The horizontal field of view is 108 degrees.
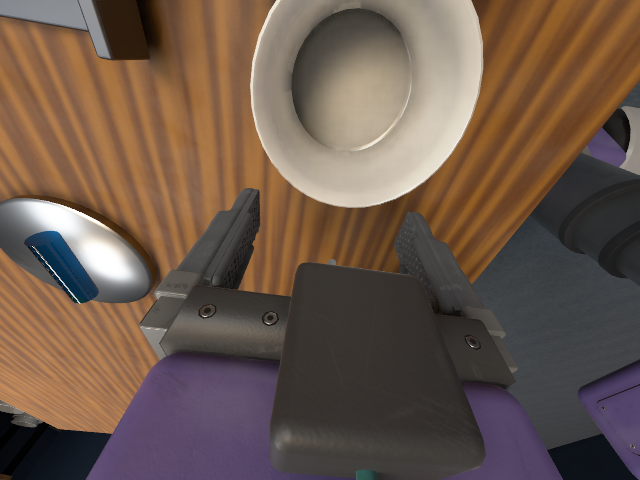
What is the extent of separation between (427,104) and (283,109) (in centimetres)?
9.2

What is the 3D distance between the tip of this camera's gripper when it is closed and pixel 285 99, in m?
0.09

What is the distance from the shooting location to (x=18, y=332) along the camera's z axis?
452 millimetres

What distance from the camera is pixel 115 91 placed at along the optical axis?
0.19 m

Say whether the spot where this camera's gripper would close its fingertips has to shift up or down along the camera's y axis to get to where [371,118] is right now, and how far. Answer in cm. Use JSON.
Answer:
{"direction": "up", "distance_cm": 8.6}

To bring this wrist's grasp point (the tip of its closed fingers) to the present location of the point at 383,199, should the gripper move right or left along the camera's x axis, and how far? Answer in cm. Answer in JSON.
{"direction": "right", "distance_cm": 3.1}

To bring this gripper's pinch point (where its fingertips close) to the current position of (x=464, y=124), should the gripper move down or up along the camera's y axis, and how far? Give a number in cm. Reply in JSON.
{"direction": "up", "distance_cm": 4.3}

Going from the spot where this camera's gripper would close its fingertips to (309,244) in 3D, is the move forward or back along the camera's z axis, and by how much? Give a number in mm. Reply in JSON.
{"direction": "forward", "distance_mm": 127}

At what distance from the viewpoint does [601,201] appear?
42.1 centimetres

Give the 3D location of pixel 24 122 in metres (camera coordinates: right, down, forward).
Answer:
(-0.266, -0.106, 0.211)

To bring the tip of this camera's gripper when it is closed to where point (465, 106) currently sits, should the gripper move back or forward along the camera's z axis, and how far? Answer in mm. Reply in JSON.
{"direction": "back", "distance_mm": 44}

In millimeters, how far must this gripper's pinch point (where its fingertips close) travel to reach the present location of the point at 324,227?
111

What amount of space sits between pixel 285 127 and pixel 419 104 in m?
0.09

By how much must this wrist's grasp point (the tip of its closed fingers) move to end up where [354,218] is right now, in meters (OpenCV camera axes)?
(0.031, -0.009, 0.102)

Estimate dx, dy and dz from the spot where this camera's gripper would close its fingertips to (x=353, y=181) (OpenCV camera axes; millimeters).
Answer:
(16, -26, 4)

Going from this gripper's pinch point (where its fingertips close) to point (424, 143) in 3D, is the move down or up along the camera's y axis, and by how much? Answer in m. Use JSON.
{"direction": "up", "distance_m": 0.044}

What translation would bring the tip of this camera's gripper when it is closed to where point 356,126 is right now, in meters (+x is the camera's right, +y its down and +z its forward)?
(0.023, -0.081, 0.040)

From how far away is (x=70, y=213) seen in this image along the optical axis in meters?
0.25

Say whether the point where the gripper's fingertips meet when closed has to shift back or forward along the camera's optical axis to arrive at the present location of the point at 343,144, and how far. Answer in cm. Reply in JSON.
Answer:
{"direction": "forward", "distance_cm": 5.0}

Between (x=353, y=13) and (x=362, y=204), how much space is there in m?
0.13
